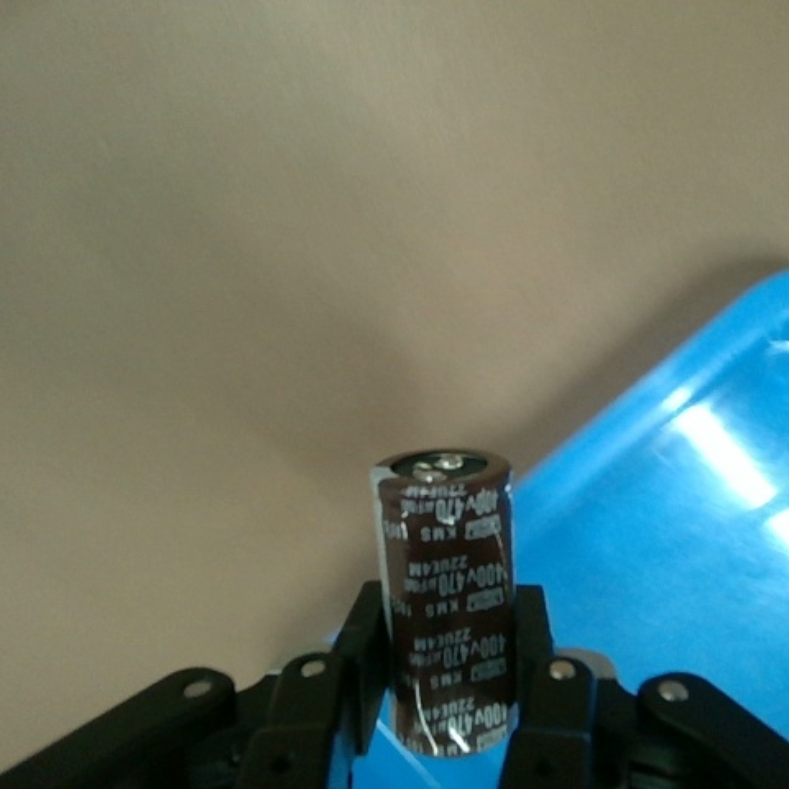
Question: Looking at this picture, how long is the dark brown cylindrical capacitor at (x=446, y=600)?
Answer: About 6 cm, I think.

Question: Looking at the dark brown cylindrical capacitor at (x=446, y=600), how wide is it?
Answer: About 3 cm across.

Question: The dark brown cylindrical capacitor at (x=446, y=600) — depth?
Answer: Its depth is about 13 cm.

